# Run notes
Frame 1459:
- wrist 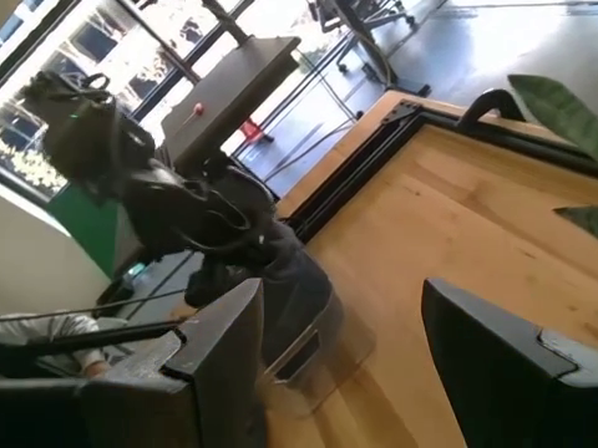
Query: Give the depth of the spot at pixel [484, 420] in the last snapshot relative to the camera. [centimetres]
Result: ~7.5 cm
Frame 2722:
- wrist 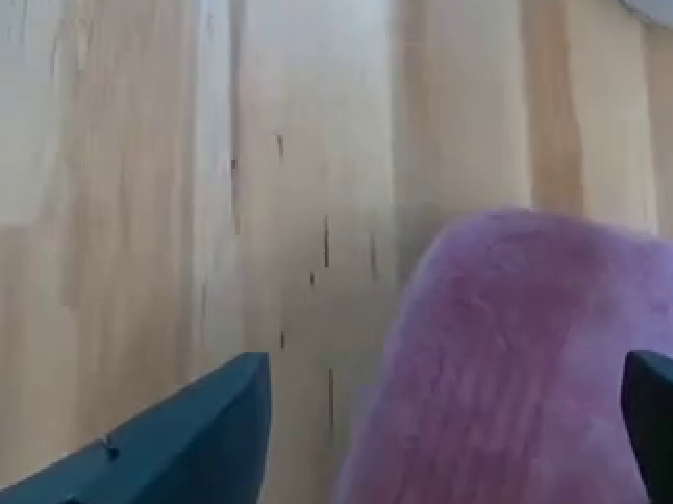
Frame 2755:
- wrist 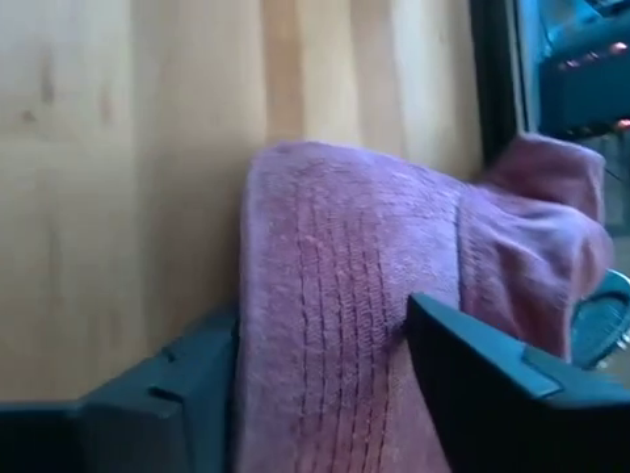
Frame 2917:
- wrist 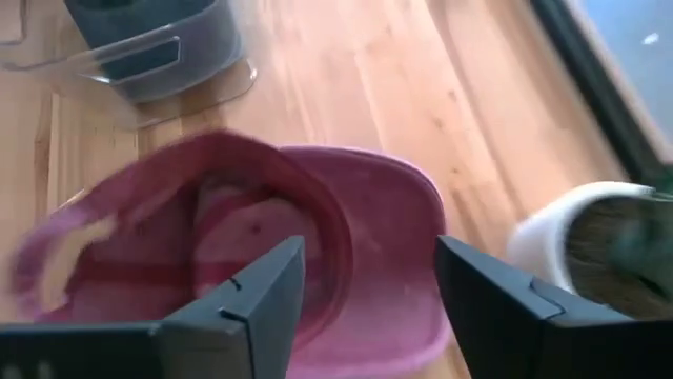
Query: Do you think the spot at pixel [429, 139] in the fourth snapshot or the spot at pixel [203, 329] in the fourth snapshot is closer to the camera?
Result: The spot at pixel [203, 329] in the fourth snapshot
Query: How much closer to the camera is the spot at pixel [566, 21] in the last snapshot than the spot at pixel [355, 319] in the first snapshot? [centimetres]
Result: 20.3 cm
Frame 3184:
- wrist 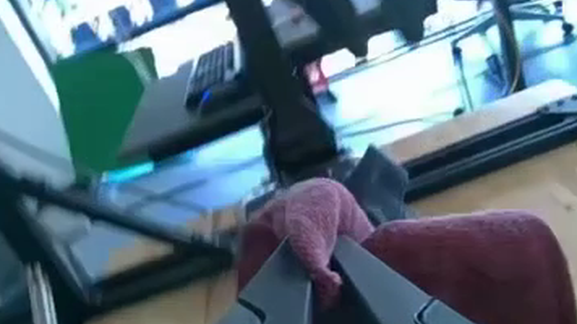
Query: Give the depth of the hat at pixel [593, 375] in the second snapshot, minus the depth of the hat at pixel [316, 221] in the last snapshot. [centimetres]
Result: 5.7 cm
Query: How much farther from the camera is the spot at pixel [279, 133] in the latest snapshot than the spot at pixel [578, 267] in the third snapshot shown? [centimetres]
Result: 47.4 cm
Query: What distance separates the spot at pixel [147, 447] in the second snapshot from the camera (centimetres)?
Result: ~7.3 cm
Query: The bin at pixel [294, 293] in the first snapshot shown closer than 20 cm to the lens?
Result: Nope
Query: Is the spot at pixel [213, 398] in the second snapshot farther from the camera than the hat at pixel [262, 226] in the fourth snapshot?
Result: Nope
